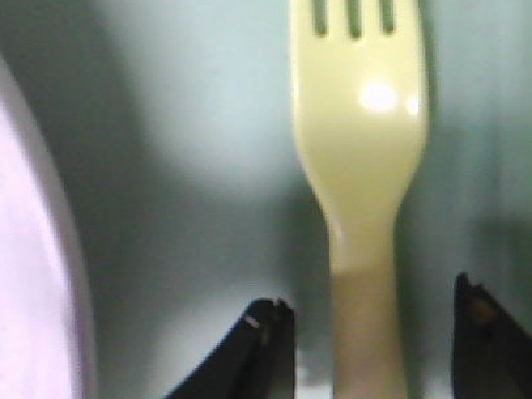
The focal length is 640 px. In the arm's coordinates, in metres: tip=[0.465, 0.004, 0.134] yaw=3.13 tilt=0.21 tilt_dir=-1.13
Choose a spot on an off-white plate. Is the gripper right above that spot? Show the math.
Off-white plate: at (17, 385)
Going straight down, the gripper lands at: (377, 326)
Gap right in the image ≈ -0.077 m
Gap up in the image ≈ -0.014 m
Image right, in the arm's axes = (cos(yaw), sin(yaw)) = (cos(3.13), sin(3.13)) = (-1.000, 0.012)
Image up, in the arm's axes = (-sin(yaw), cos(yaw)) = (-0.012, -1.000)
Move = gap right · image right + gap up · image up = -0.077 · (-1.000, 0.012) + (-0.014) · (-0.012, -1.000) = (0.077, 0.013) m
New position = tip + move = (0.465, 0.004) + (0.077, 0.013) = (0.542, 0.017) m
Length of the move = √(0.077² + 0.013²) = 0.078 m
Lined up (within 0.02 m)? 0.078 ≥ 0.02, so no
